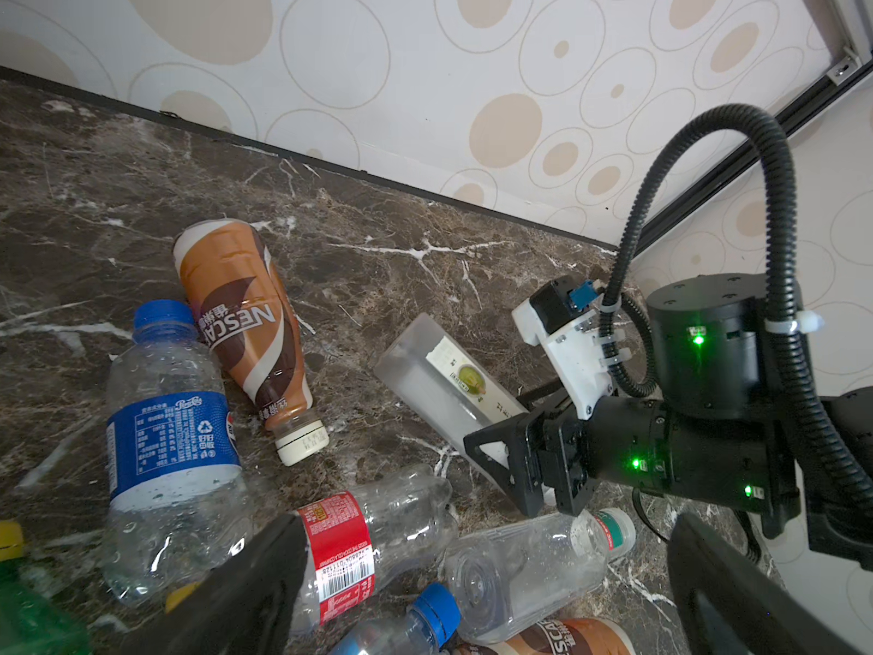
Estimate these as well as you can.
Tell the distance of the fingers tips to the blue-labelled bottle seen at 181,508. A rough figure will do.
=> That's about 7 inches.
How far should the hand move laterally to line up with the barcode label seen at 352,567? A rough figure will do.
=> 3 inches to the left or so.
How much reach is still needed along the approach axis to get level with the barcode label seen at 352,567? A rough figure will do.
=> 3 inches from the fingertips.
